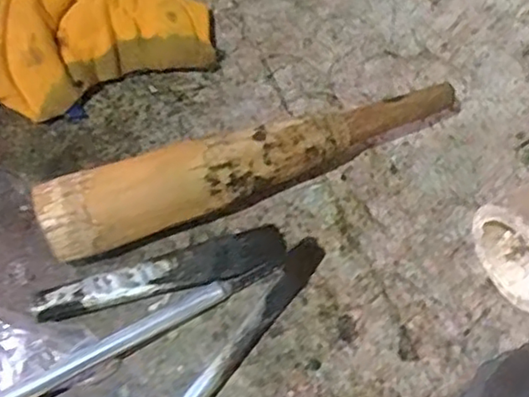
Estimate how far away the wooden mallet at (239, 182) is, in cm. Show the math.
Edge pixels: (40, 228), (456, 107)
True size: about 28.0 cm
Size in the image = sqrt((456 - 40)^2 + (228 - 107)^2) = 433 px
Focal length: about 620 px
Distance from the camera = focal length * true size / size in the image = 620 * 28.0 / 433 = 40.1 cm
